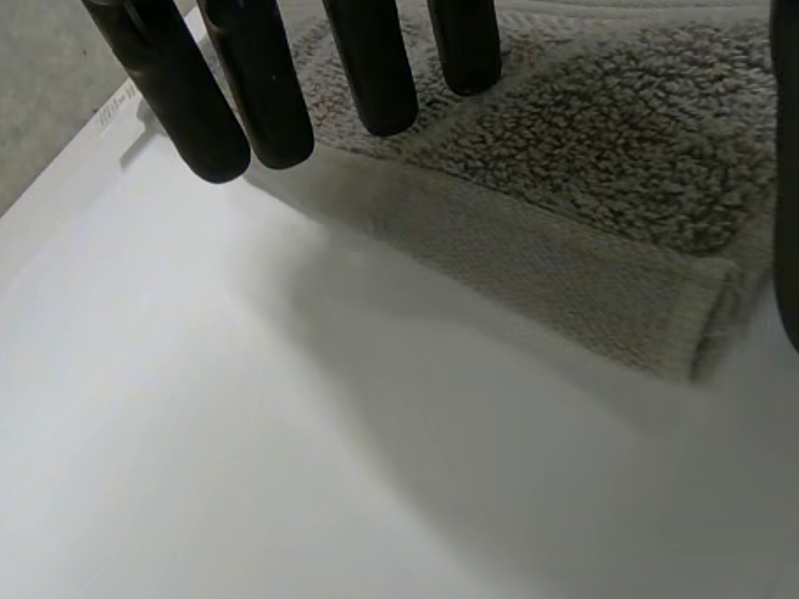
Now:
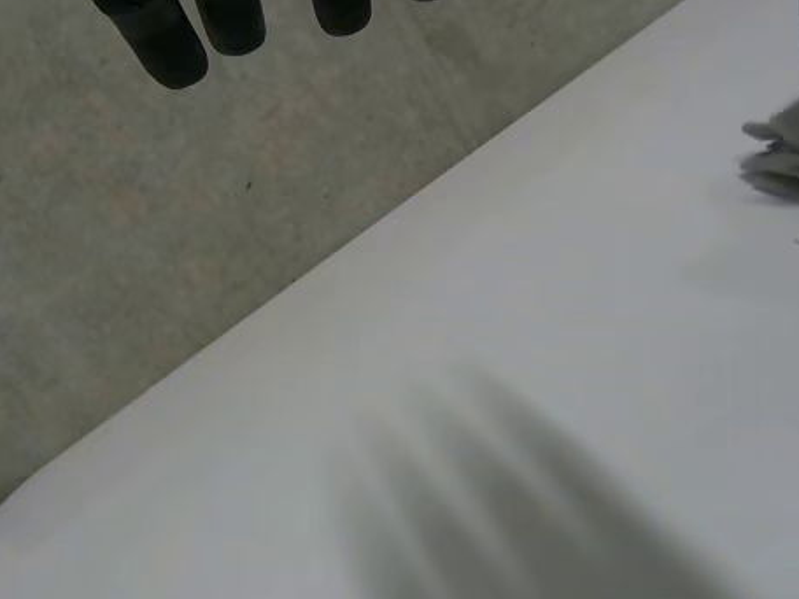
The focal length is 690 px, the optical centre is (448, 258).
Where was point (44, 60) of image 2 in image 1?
out of view
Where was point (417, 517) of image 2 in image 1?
[317, 273]
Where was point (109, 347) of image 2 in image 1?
out of view
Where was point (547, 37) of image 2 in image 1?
out of view
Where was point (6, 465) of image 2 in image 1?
out of view
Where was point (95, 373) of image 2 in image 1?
out of view
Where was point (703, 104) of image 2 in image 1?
out of view
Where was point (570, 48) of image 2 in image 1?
out of view
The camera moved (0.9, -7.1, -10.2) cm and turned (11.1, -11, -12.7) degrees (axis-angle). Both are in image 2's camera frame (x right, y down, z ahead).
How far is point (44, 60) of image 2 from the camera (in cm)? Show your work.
In image 1: out of view, so can't triangulate
Estimated depth ≈ 55.6 cm
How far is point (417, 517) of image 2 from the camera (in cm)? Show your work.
In image 1: (317, 273)
Lens distortion: small
Without the rotation = (317, 273) rotated by (-11.1, 11, 12.7) degrees = (434, 392)
Disparity in y = 392 - 517 = -125 px
Pixels from centre = 392 - 258 = 134 px
Depth = (focal length · move down - pixels from centre · move ahead) / disparity = (690 · (-7.1) - 134 · (-10.2)) / (-125) = (-4899 - (-1366.8)) / (-125) = -3532.2 / (-125) = 28.3 cm
